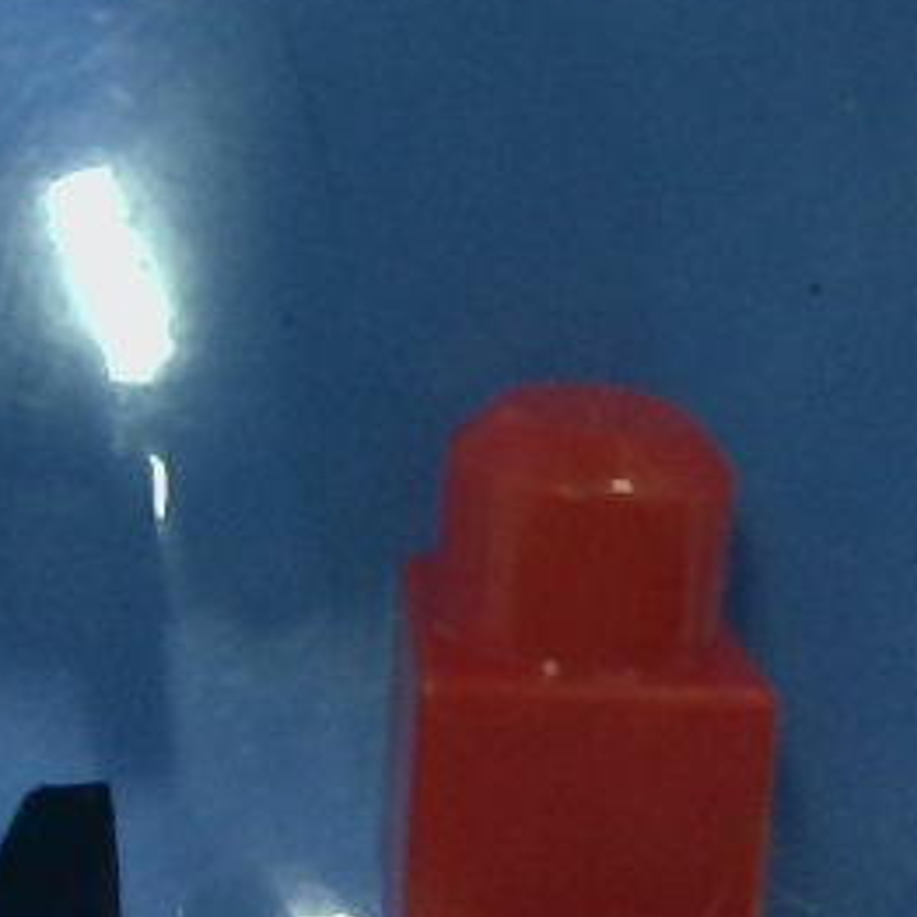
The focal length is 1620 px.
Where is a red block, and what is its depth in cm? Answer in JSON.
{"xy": [586, 736], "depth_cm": 14.0}
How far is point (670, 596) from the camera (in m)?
0.144
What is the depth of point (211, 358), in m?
0.162
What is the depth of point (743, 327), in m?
0.168
